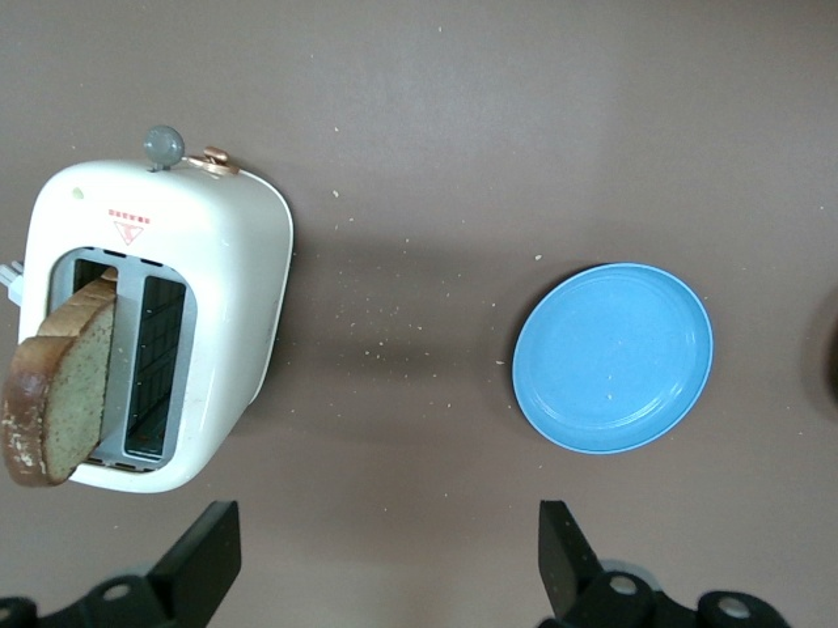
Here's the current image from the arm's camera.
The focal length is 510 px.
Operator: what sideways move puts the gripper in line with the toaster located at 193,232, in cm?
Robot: left by 12.8 cm
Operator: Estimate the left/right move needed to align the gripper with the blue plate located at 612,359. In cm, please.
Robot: right by 20.0 cm
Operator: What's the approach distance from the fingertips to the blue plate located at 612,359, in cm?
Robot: 34.7 cm
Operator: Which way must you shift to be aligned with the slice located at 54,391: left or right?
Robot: left
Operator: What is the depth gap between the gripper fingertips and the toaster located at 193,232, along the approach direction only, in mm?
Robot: 147 mm
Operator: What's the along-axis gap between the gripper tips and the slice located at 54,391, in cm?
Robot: 10.1 cm
